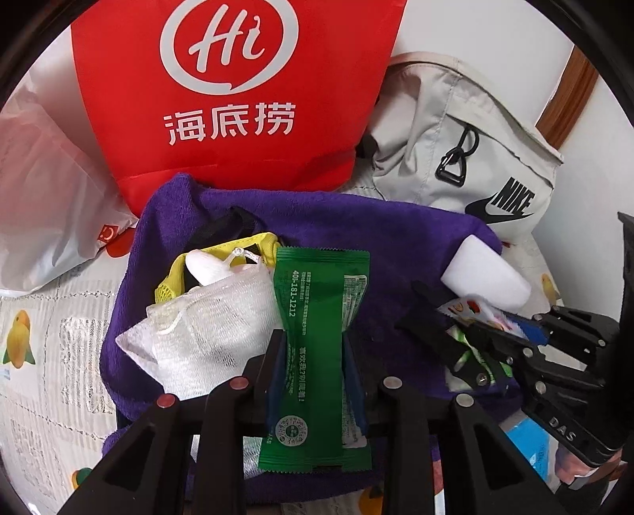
How far from the point at (355, 105) is the point at (187, 453) in m? Digits only.
0.222
What is the distance between the camera and the point at (251, 156) in m? Digits only.
0.172
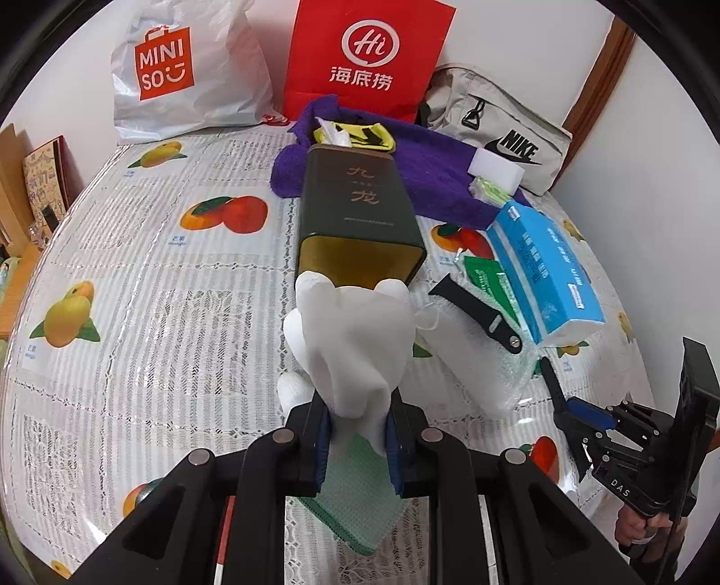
How far from the point at (350, 207) is the point at (155, 403) in m? Digits only.
0.172
What is the distance between the camera and the point at (155, 403) in m? Digits only.
0.129
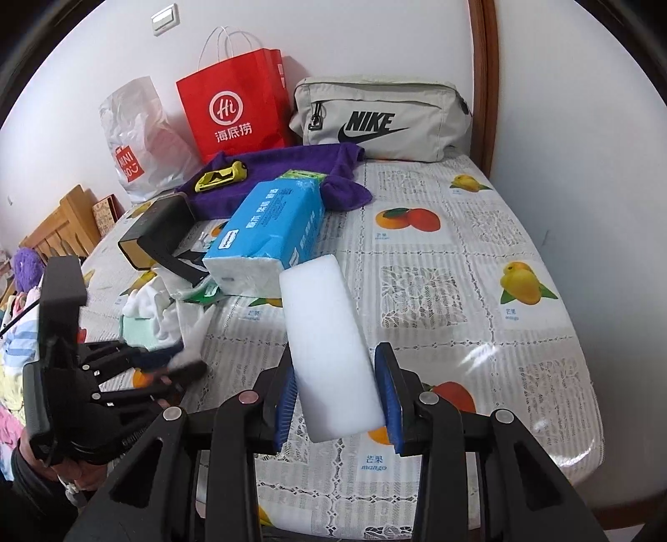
How far from the point at (181, 158) is the point at (480, 353) in m? Digits only.
0.701
What is the distance between the camera and the point at (181, 158) in m? Digits only.
0.495
